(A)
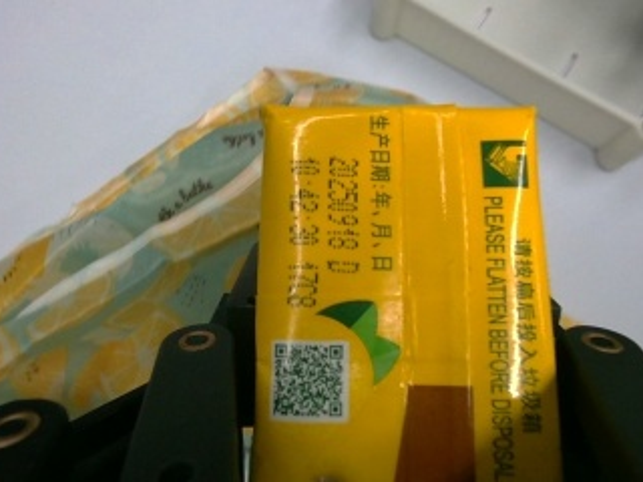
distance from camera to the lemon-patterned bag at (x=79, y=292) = 16.1 centimeters
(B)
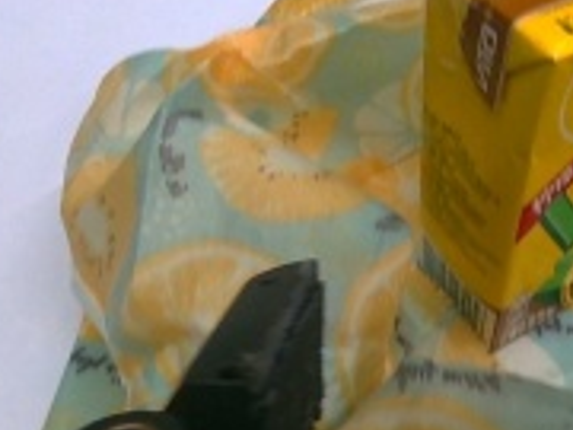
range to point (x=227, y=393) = 7.0 centimeters
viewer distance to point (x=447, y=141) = 16.3 centimeters
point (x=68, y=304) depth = 23.2 centimeters
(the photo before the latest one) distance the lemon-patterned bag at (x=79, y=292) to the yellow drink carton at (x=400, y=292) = 13.7 centimeters
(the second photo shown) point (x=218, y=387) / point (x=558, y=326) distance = 15.4 centimeters
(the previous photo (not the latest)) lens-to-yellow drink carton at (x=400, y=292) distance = 7.0 centimeters
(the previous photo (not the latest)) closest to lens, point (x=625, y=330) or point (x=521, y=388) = point (x=521, y=388)
